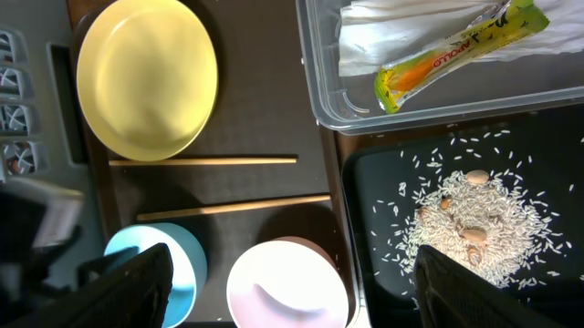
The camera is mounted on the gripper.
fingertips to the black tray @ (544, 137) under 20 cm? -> Nope.
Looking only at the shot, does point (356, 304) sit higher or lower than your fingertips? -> Lower.
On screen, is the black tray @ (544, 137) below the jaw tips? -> Nope.
